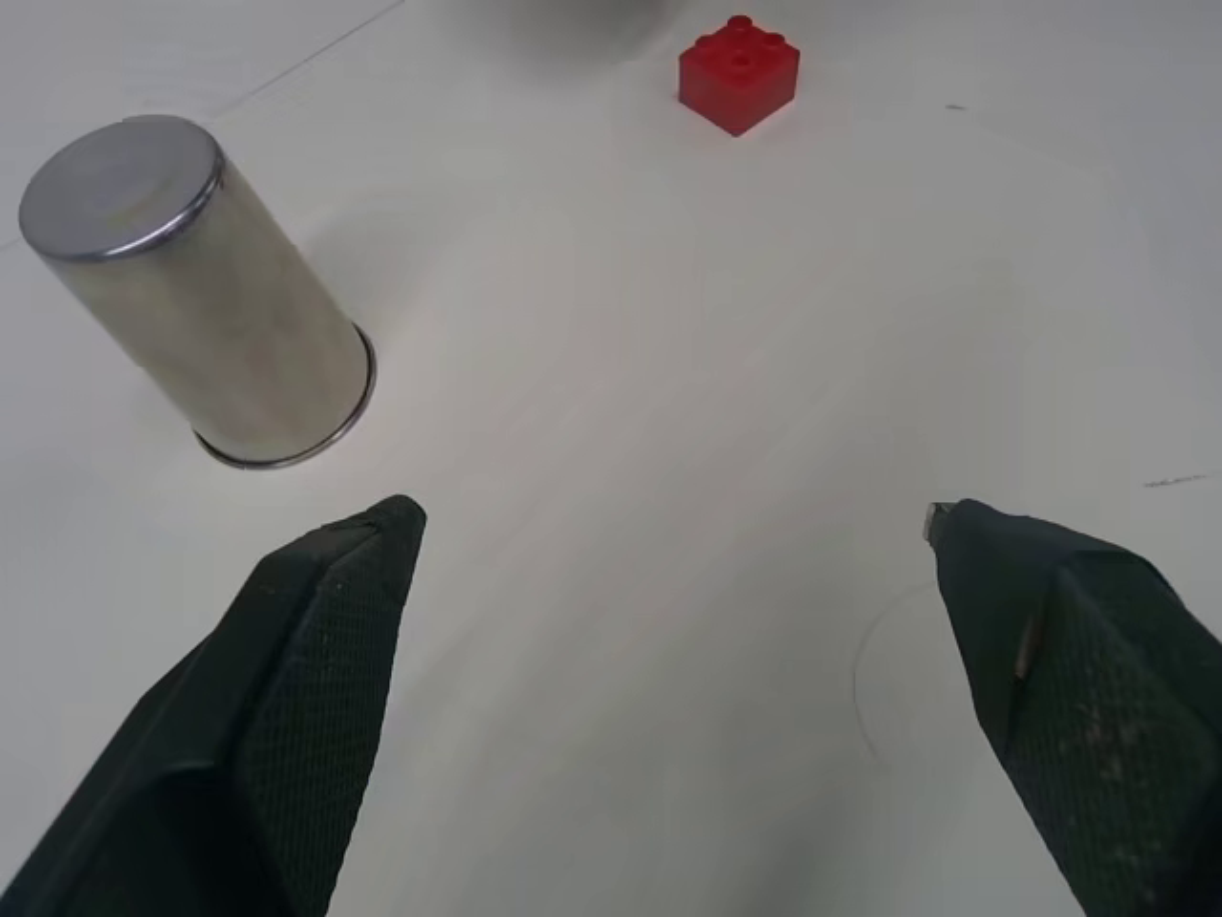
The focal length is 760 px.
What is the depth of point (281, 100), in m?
0.318
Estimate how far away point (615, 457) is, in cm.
21.9
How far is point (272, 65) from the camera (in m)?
0.331
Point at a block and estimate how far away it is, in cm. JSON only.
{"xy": [739, 79], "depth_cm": 26.1}
